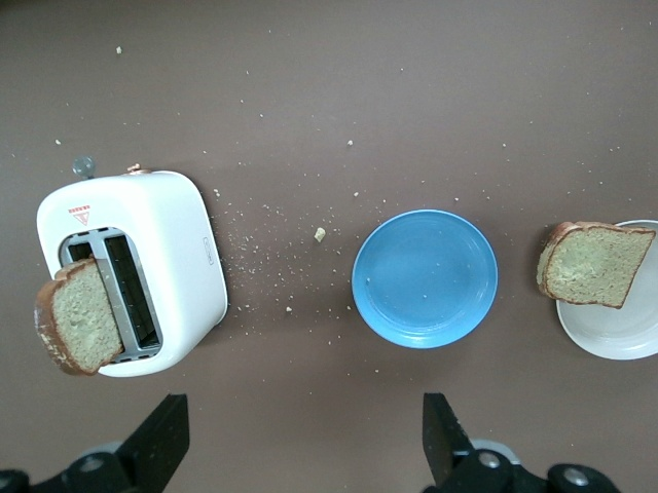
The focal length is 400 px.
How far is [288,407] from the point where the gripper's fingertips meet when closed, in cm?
49.6

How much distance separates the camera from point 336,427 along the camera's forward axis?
624 mm

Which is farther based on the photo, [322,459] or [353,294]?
[322,459]

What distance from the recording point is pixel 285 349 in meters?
0.60

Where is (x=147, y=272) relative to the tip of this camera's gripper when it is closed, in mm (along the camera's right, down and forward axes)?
(-183, -40, 251)

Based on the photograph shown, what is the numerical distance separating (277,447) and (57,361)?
15.16 inches

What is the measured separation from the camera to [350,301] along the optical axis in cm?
57.9

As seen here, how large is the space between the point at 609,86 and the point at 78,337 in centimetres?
67.1

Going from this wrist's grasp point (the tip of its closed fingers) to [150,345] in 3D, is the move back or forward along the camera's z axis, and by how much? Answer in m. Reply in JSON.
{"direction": "forward", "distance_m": 0.277}

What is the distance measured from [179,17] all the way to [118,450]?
55.1 centimetres

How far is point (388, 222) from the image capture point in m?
0.52

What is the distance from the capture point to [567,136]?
1.683 ft

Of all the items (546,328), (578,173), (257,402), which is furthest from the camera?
(257,402)

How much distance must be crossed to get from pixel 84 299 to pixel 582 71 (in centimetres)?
63.5

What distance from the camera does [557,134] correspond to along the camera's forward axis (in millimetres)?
513

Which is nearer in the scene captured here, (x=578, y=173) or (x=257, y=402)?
(x=578, y=173)

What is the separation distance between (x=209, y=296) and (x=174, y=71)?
0.30 m

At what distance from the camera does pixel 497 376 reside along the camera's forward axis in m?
0.59

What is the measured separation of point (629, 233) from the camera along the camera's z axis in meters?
0.50

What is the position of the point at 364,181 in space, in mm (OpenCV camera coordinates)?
(43, -95, 541)

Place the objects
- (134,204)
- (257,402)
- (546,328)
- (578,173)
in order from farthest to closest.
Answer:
1. (257,402)
2. (546,328)
3. (578,173)
4. (134,204)

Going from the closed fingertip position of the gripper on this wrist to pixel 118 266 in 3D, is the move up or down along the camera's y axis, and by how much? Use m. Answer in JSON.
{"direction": "up", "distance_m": 0.046}

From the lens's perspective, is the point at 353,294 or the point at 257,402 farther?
the point at 257,402

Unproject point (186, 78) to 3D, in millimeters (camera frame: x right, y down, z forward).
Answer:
(-193, -229, 525)

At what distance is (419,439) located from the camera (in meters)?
0.62

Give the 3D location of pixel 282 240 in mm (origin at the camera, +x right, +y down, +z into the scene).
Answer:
(-71, -14, 565)

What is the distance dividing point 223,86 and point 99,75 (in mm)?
170
